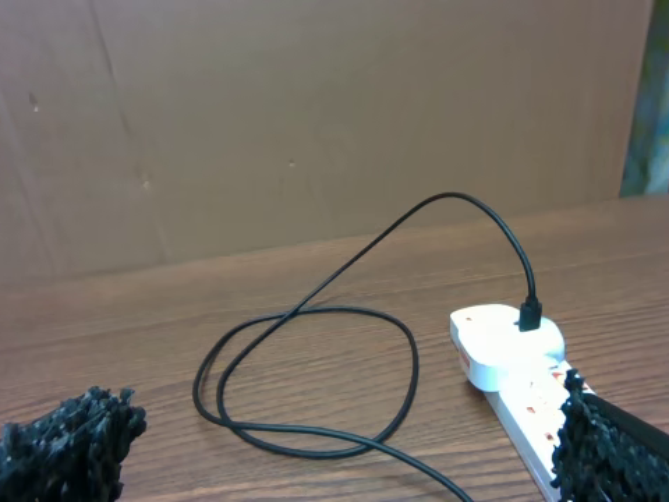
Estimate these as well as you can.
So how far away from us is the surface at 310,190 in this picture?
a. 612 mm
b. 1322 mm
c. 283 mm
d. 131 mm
a. 612 mm
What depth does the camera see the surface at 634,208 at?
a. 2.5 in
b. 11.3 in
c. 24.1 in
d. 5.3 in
c. 24.1 in
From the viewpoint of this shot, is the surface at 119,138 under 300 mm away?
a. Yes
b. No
b. No
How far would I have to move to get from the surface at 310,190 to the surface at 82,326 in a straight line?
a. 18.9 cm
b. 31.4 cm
b. 31.4 cm
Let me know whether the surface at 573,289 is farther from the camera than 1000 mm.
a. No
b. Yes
a. No
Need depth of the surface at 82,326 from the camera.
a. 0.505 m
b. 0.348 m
a. 0.505 m
